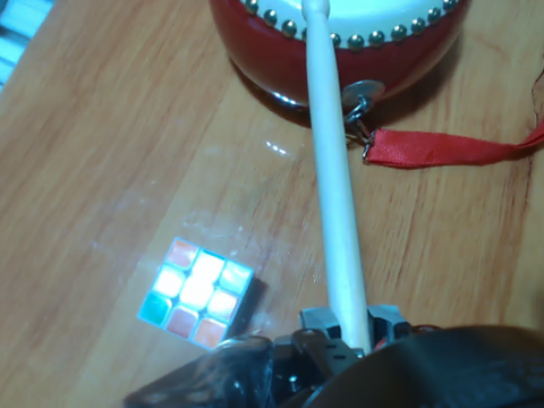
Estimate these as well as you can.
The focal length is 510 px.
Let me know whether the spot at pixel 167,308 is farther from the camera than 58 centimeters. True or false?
false
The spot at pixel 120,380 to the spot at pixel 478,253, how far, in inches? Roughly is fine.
11
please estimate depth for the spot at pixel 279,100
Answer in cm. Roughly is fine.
37
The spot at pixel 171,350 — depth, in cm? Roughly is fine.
36
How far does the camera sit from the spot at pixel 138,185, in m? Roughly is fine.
0.39
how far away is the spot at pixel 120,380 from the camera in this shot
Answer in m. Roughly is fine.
0.35
